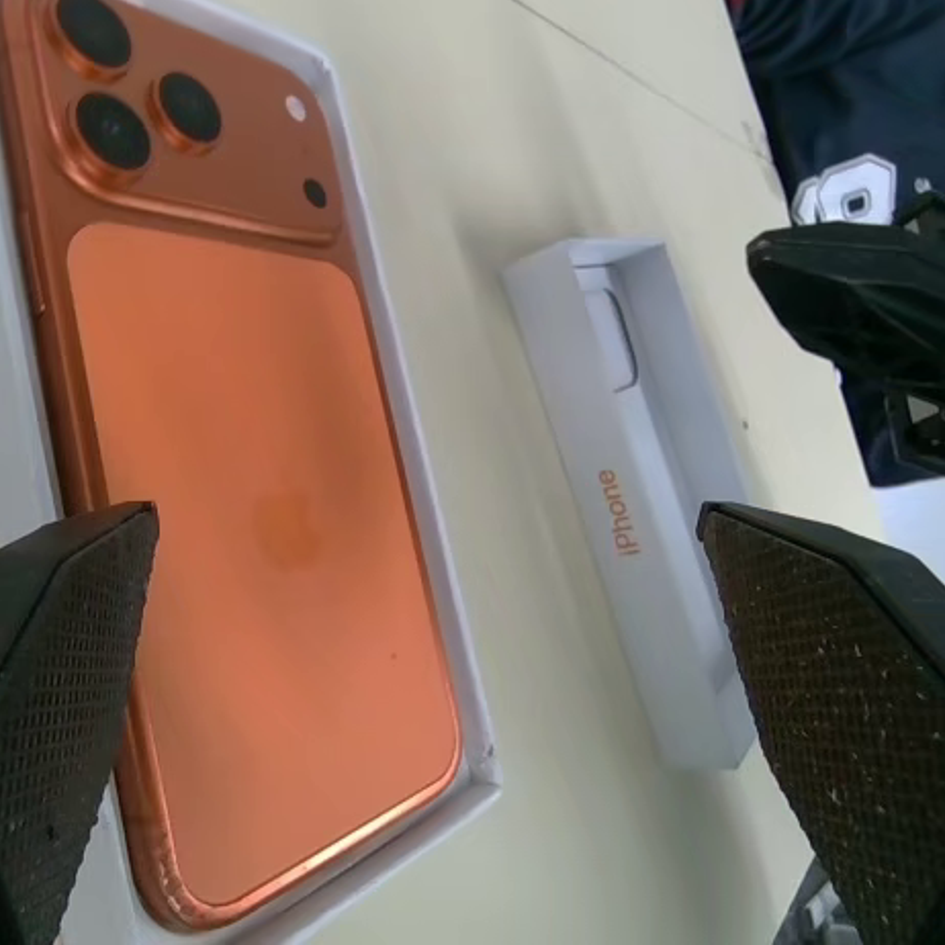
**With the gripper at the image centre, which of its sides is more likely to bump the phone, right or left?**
left

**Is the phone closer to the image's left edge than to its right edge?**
yes

